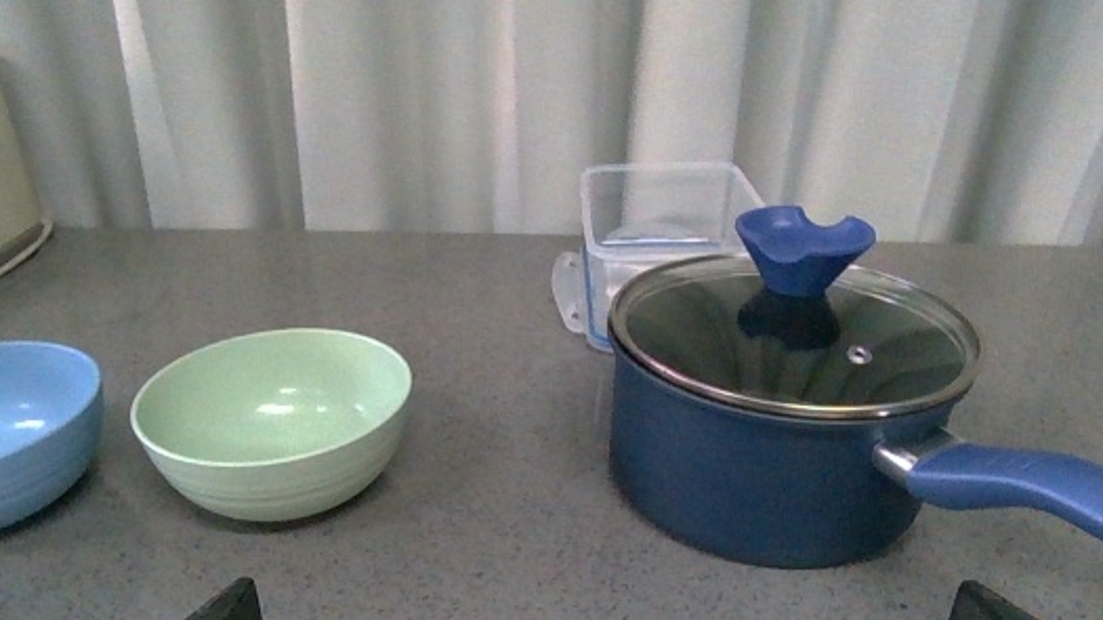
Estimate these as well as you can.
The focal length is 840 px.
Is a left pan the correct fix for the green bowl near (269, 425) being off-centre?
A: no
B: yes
B
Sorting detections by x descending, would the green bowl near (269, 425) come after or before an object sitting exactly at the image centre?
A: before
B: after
B
